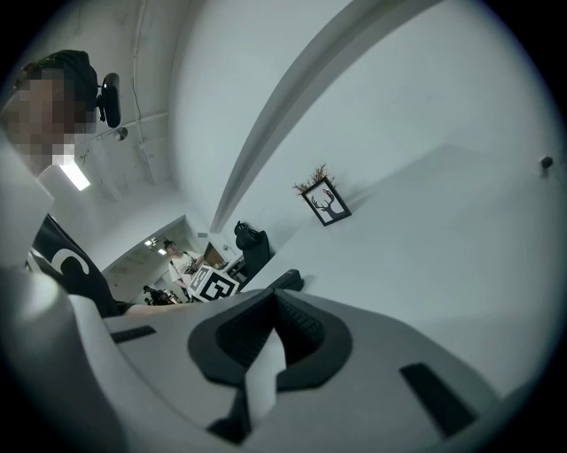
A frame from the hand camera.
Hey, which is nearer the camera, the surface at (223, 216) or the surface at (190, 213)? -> surface at (223, 216)
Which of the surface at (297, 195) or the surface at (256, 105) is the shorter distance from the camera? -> surface at (256, 105)
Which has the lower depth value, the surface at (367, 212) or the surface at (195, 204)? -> surface at (367, 212)
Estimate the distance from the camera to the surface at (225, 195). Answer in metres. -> 1.37
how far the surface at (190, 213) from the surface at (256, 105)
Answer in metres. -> 2.42
